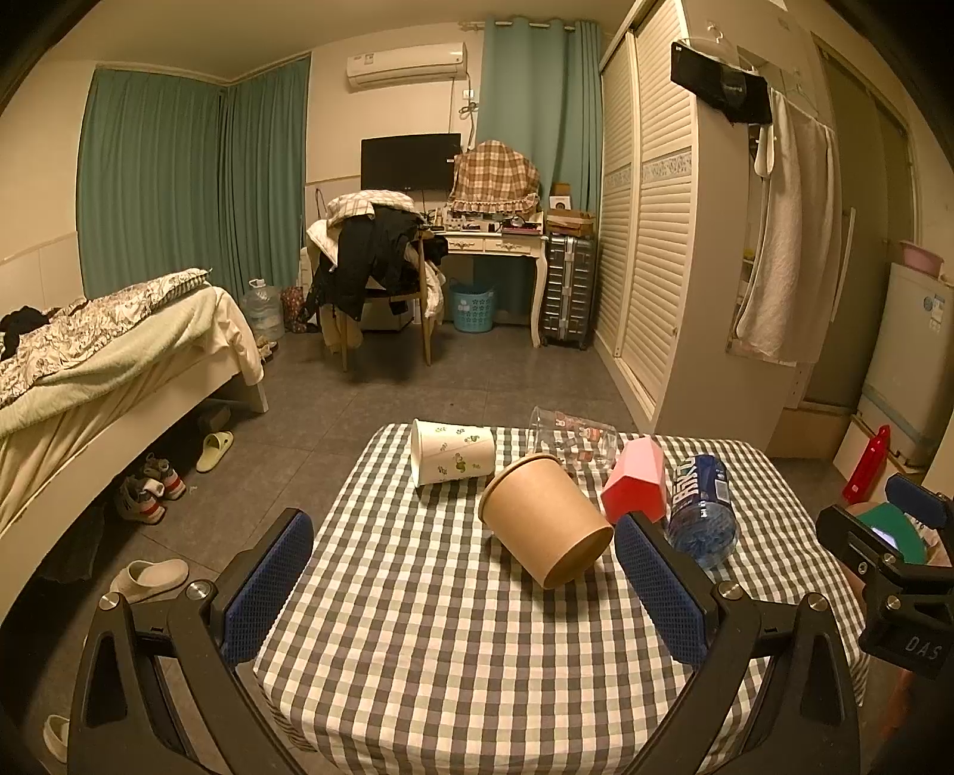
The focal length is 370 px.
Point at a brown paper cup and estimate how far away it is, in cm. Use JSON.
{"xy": [546, 522], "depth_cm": 26.0}
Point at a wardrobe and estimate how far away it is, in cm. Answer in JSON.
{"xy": [656, 239], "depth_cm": 132.8}
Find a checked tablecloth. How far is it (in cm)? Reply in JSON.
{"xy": [454, 656], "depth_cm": 22.4}
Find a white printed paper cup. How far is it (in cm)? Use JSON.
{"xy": [454, 459], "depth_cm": 37.1}
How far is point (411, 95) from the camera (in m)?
1.939
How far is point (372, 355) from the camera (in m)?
2.143
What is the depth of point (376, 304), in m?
2.314
